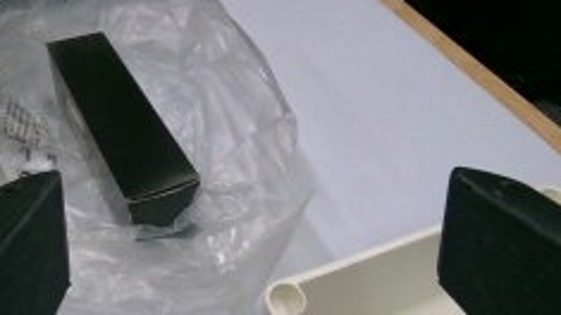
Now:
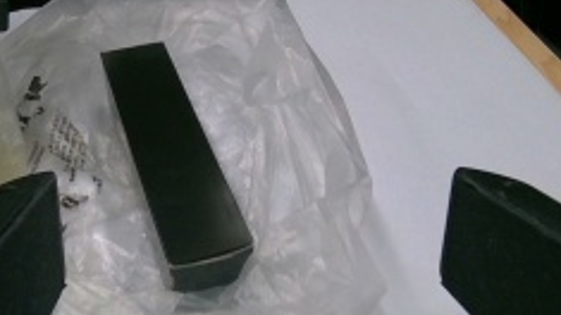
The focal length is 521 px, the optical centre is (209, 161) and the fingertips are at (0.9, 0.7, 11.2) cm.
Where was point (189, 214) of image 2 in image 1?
[139, 161]
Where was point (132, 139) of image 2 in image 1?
[84, 111]
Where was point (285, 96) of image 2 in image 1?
[215, 60]
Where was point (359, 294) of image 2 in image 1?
[294, 201]
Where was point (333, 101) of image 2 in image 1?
[256, 57]
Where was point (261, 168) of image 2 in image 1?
[201, 133]
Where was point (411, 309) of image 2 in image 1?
[336, 220]
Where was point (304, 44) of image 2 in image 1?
[227, 16]
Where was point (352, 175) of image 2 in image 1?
[278, 111]
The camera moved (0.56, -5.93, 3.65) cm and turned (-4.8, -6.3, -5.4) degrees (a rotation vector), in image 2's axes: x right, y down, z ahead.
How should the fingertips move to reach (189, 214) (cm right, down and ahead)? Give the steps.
Same point in image 1: (139, 161)
Lens distortion: small
Without the rotation = (139, 161) rotated by (4.8, 6.3, 5.4) degrees = (199, 114)
Disparity in y = 114 - 214 = -100 px
Pixels from centre = 114 - 161 = -47 px
Depth = (focal length * move down - pixels from centre * move ahead) / disparity = (521 * (-5.93) - (-47) * 3.65) / (-100) = (-3089.53 - (-171.55)) / (-100) = -2917.98 / (-100) = 29.2 cm
Right of the camera = (x - centre x) * depth / focal length = (189 - 209) * 29.2 / 521 = -1.1 cm
Down from the camera = (y - centre y) * depth / focal length = (214 - 161) * 29.2 / 521 = 3.0 cm
Offset = (right, down, depth) - fingertips = (-1.1, 3.0, 29.2) - (0.9, 0.7, 11.2) = (-2.0, 2.3, 18.0) cm
Would the fingertips close on that exact spot? no
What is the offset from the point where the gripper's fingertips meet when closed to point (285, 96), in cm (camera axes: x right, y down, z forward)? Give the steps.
Same point in image 1: (215, 60)
Lens distortion: small
Without the rotation = (215, 60) rotated by (4.8, 6.3, 5.4) degrees = (285, 17)
Disparity in y = 17 - 96 = -79 px
Pixels from centre = 17 - 161 = -144 px
Depth = (focal length * move down - pixels from centre * move ahead) / disparity = (521 * (-5.93) - (-144) * 3.65) / (-79) = (-3089.53 - (-525.6)) / (-79) = -2563.93 / (-79) = 32.5 cm
Right of the camera = (x - centre x) * depth / focal length = (285 - 209) * 32.5 / 521 = 4.7 cm
Down from the camera = (y - centre y) * depth / focal length = (96 - 161) * 32.5 / 521 = -4.1 cm
Offset = (right, down, depth) - fingertips = (4.7, -4.1, 32.5) - (0.9, 0.7, 11.2) = (3.8, -4.8, 21.3) cm
Would the fingertips close on that exact spot? no
